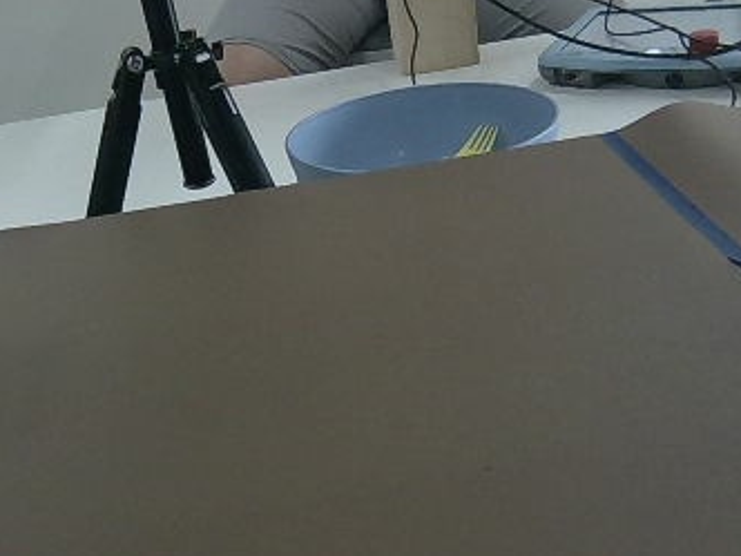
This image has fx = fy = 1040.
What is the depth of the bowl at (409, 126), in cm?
75.5
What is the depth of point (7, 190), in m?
1.056
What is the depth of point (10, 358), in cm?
49.9
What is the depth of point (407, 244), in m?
0.546
